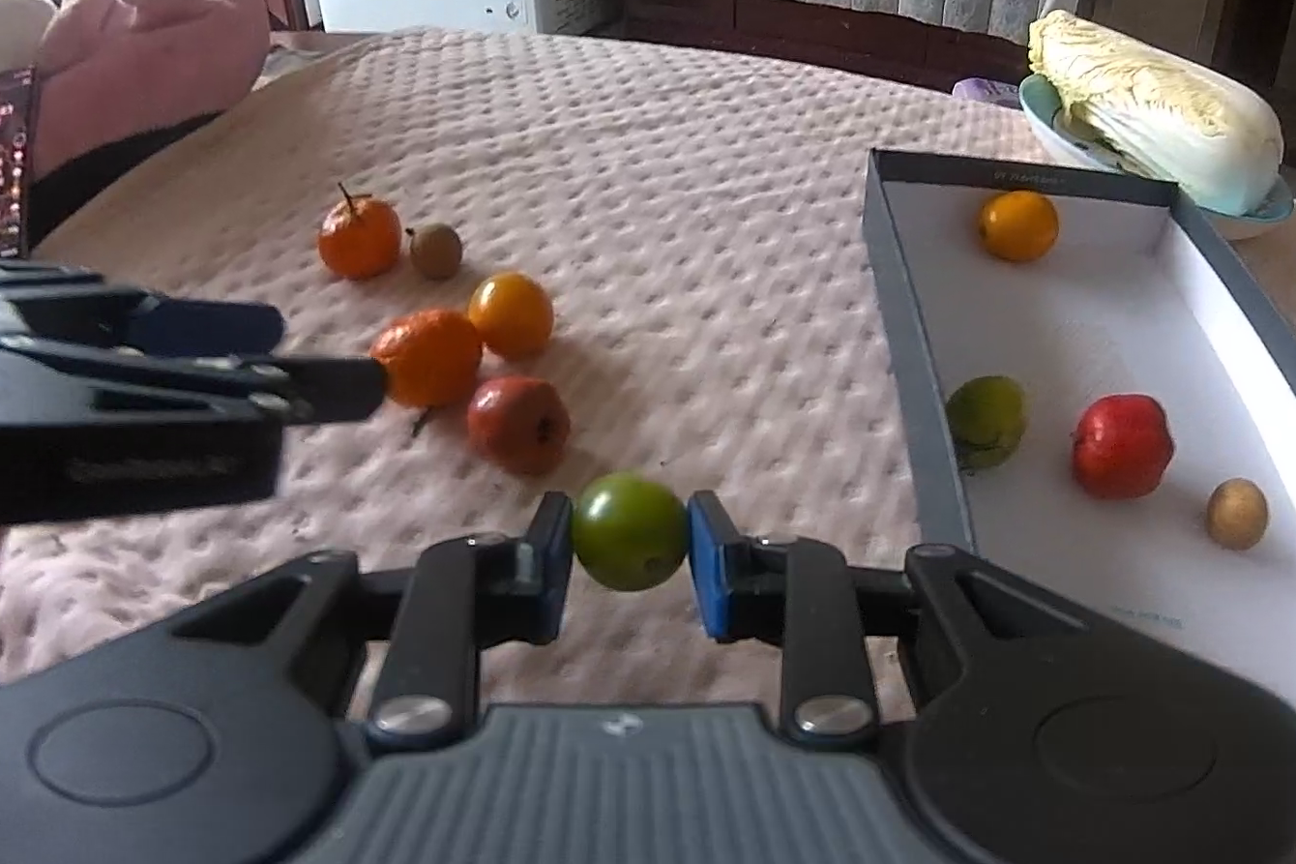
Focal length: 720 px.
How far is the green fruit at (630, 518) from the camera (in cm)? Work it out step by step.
True size ≈ 2.3 cm
Edge pixels: (630, 472), (630, 592)
Size in pixels = 592 - 472 = 120 px
Distance from the camera = focal length * true size / size in pixels = 720 * 2.3 / 120 = 13.8 cm
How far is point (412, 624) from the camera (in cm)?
7.1
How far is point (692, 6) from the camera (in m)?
1.762
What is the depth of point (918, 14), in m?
1.481
